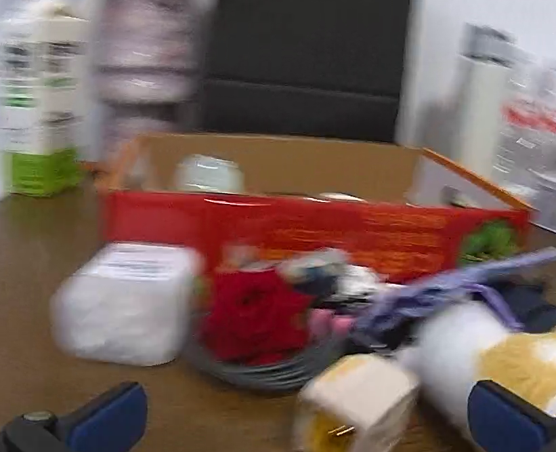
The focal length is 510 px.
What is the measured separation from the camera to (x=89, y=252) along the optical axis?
39.5 centimetres

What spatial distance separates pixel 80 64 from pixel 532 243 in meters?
0.54

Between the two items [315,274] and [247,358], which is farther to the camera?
[315,274]

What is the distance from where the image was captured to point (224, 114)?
23.58 inches

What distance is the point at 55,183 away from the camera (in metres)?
0.53

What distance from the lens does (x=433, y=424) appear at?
228 mm

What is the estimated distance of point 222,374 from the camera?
24.7 centimetres

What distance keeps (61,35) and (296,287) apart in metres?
0.40

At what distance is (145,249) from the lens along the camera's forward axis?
30.4 centimetres

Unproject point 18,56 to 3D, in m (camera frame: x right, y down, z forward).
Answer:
(-0.281, -0.186, 0.475)

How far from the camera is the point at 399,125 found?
1.995 feet

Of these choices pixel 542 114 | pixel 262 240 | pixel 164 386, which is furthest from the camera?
pixel 542 114

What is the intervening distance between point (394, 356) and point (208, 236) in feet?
0.47

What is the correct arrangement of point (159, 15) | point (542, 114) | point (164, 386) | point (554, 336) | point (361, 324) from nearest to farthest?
point (554, 336), point (164, 386), point (361, 324), point (159, 15), point (542, 114)

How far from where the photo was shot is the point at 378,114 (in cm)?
60.4

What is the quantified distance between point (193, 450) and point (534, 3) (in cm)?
77.3

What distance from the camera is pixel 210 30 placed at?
566mm

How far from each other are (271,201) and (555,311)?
19.6 cm

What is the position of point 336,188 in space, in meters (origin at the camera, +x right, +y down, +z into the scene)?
(0.066, -0.042, 0.570)

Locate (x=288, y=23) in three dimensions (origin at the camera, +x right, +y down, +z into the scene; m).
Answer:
(0.010, -0.242, 0.571)

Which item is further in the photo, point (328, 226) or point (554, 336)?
point (328, 226)

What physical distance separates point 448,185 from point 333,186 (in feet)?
0.43

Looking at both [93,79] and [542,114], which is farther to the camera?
[542,114]
